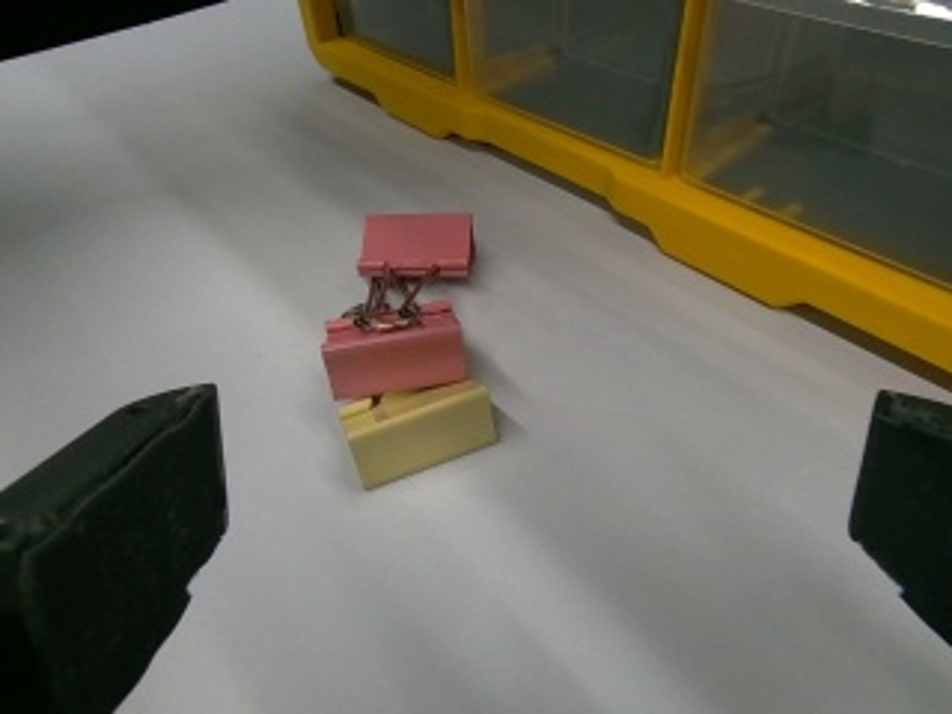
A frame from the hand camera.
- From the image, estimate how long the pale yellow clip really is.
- About 4.2 centimetres, I think.
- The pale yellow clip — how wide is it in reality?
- 2.2 centimetres or so.
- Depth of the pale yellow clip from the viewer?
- Approximately 18.2 centimetres.
